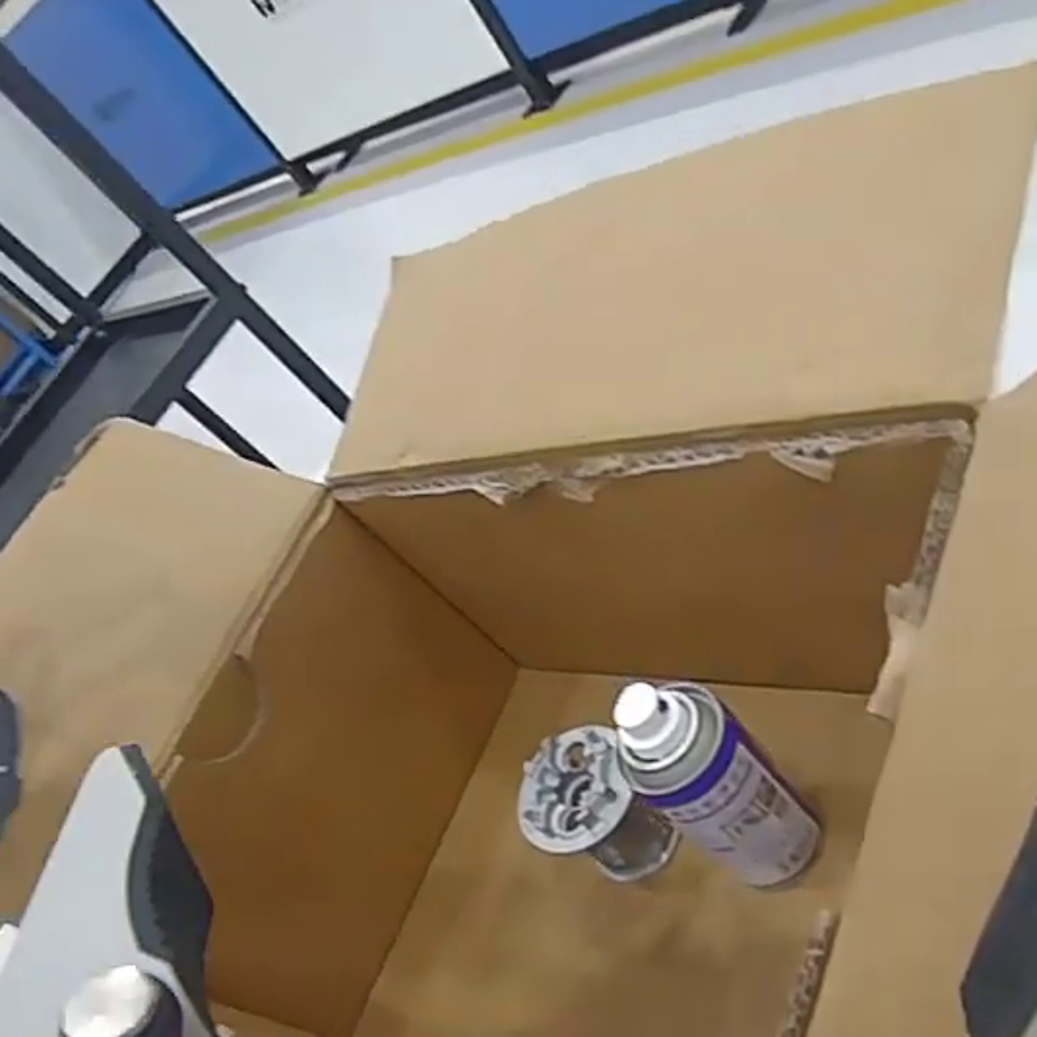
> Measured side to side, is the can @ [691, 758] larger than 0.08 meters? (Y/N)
N
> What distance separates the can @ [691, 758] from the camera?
Maybe 0.31 meters.
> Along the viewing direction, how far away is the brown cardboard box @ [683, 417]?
Its depth is about 0.30 meters.
